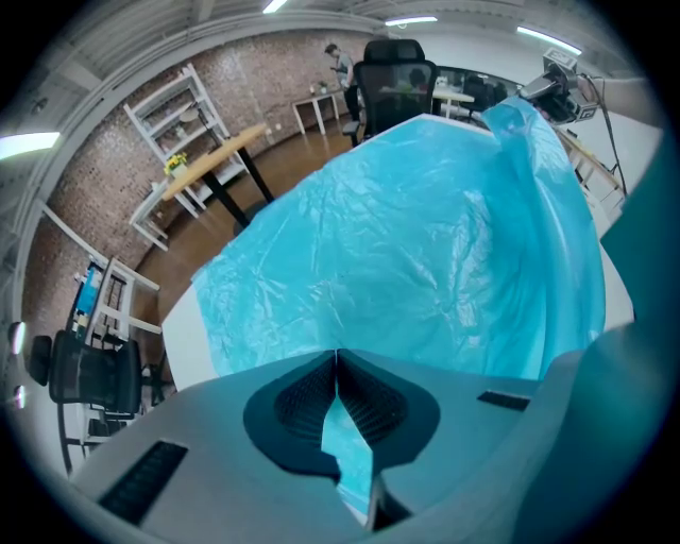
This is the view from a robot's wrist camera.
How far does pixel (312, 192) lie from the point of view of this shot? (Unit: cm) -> Looks like 20.5 cm.
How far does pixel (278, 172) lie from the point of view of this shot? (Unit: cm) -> Looks like 203.2 cm.
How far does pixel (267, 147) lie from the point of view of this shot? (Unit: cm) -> Looks like 270.4 cm.
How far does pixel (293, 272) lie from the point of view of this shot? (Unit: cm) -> Looks like 14.7 cm.
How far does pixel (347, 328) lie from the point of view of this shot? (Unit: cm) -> Looks like 11.3 cm.
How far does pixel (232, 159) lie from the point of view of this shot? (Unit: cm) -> Looks like 226.2 cm.
